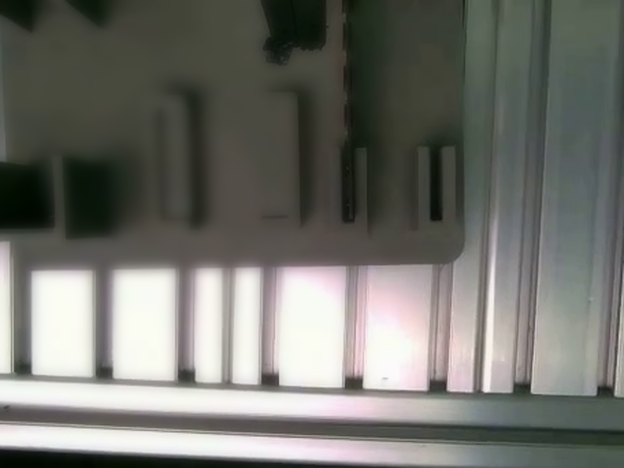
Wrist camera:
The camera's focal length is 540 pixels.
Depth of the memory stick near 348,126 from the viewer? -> 0.237 m.
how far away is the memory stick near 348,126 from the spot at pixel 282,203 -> 0.044 m.
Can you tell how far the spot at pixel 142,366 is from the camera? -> 0.258 m.
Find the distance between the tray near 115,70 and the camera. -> 0.249 m.
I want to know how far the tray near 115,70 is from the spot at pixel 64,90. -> 0.025 m.
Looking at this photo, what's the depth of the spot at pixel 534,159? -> 0.244 m.
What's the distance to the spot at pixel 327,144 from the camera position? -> 0.244 m.
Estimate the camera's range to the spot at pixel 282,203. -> 0.236 m.
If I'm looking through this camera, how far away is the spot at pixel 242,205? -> 0.246 m.
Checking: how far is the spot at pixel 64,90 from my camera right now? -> 0.251 m.
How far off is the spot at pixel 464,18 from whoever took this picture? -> 0.245 m.
